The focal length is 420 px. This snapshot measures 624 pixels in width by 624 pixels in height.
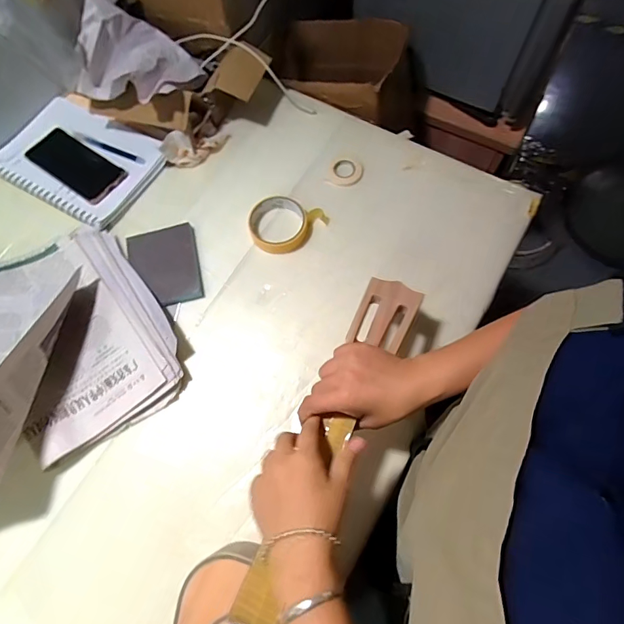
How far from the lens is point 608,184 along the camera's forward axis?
134.4 cm

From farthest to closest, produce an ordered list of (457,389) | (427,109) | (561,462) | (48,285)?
(427,109) > (48,285) > (457,389) > (561,462)

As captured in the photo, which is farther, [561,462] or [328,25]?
[328,25]

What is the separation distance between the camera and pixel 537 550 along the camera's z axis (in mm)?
180

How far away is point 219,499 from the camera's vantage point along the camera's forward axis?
1.687ft

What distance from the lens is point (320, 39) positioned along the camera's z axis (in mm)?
773

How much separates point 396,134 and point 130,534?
2.218ft

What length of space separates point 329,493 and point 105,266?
456mm

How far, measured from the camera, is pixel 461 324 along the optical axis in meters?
0.564

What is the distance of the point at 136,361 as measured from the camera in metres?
0.549

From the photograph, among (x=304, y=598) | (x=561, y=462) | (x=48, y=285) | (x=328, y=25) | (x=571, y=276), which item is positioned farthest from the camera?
(x=571, y=276)

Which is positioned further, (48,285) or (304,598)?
(48,285)

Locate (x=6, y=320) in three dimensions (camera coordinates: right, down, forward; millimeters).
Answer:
(-399, 12, 549)

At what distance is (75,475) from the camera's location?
51.9cm

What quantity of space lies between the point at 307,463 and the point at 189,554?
0.248 meters

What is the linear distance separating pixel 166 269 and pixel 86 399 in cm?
20.1

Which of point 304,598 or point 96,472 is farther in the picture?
point 96,472

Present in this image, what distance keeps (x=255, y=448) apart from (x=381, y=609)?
9.51 inches

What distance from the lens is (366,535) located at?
488mm

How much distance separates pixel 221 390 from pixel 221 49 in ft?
1.747

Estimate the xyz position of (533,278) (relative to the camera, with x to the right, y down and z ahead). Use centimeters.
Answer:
(67.4, -10.3, 127.8)

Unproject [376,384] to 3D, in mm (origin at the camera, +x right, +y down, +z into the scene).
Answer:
(62, 69, 401)

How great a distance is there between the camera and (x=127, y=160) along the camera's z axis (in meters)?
0.669
